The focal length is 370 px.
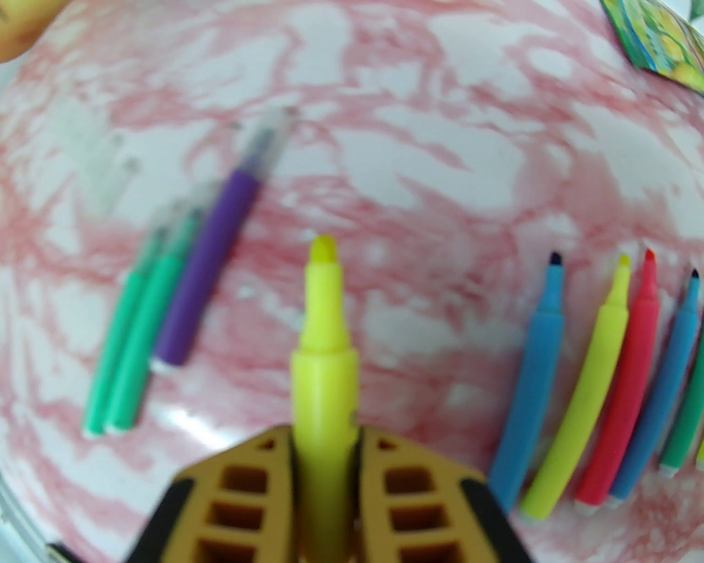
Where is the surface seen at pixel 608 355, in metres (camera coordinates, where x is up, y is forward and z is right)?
(-0.035, 0.109, 0.110)

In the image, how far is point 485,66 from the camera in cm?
15.9

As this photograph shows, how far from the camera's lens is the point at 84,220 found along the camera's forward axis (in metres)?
0.19

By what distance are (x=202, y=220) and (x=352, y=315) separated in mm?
80

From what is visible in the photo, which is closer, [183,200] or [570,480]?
[570,480]

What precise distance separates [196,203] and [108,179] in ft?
0.25

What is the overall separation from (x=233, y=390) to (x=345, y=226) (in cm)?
8.6

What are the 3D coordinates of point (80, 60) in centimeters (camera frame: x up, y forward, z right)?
(20.0, 24.4, -24.3)

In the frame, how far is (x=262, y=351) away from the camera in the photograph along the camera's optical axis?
0.494 ft

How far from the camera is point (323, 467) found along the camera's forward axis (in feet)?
0.24

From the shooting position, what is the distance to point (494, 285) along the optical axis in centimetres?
13.7

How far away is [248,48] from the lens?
19.2cm

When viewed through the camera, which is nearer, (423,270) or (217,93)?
(423,270)

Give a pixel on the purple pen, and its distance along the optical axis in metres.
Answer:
(209, 259), 0.151 metres

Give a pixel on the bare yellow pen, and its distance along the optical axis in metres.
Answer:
(324,329), 0.076 metres

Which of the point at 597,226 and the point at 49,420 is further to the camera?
the point at 49,420

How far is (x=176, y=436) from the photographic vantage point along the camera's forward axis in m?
0.15

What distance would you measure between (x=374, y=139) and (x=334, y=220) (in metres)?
0.04

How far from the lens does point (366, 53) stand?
0.17 metres
